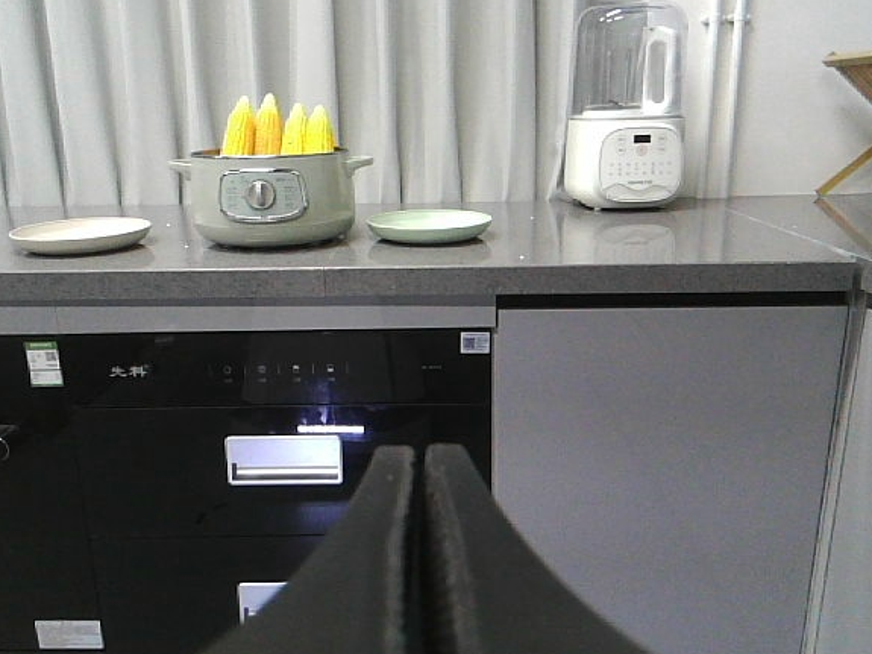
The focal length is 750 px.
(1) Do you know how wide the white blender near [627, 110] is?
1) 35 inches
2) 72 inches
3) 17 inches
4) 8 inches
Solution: 4
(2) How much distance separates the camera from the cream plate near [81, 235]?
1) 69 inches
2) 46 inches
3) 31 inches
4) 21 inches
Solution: 2
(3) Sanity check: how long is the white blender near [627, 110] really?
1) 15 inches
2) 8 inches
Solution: 1
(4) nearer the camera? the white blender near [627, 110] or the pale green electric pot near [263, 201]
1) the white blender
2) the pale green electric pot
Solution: 2
